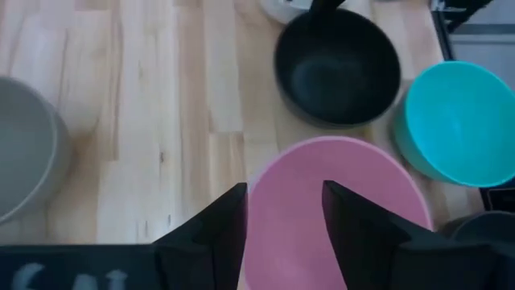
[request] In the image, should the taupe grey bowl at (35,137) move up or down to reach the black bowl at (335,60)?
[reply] up
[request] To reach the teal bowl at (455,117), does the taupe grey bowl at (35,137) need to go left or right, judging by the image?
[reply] right
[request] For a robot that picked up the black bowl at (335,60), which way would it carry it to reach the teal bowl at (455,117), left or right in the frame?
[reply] right
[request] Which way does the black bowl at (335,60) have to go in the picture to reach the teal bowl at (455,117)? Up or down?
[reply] down
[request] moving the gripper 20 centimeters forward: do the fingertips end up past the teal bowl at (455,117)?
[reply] nope
